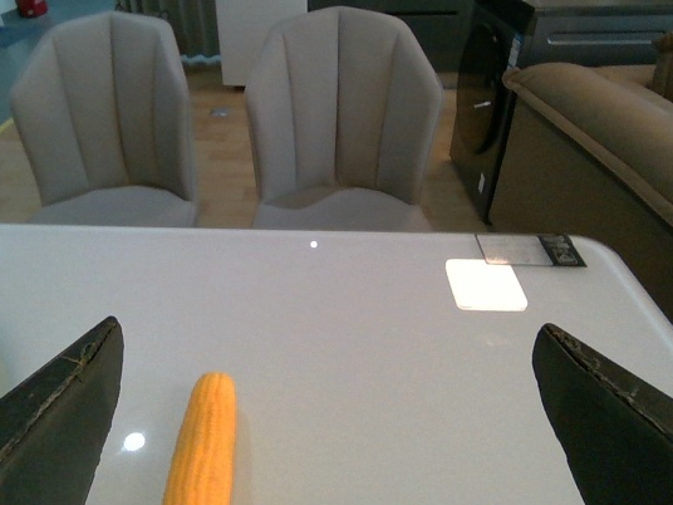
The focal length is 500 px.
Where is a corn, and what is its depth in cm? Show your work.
Location: (201, 447)
Edge pixels: (176, 445), (235, 451)
Apparent span = sqrt((235 - 176)^2 + (451 - 445)^2) = 59 px
True span: about 4.7 cm
Distance = focal length * true span / apparent span = 500 * 4.7 / 59 = 39.8 cm
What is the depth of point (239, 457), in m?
0.432
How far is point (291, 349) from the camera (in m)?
0.553
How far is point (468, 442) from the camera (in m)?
0.455
